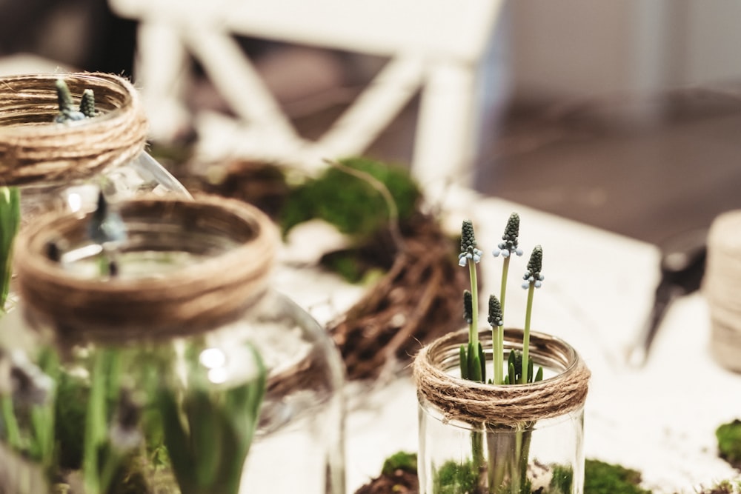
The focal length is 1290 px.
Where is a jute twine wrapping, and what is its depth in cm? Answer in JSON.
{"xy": [153, 292], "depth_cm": 48.6}
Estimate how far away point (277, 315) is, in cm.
54.3
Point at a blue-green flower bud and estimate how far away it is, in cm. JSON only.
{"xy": [510, 238], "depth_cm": 56.8}
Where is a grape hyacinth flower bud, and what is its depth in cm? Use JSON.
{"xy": [106, 224], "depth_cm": 52.1}
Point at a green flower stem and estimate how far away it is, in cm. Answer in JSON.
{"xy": [527, 335], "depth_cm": 59.5}
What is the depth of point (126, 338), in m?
0.495
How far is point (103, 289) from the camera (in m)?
0.484
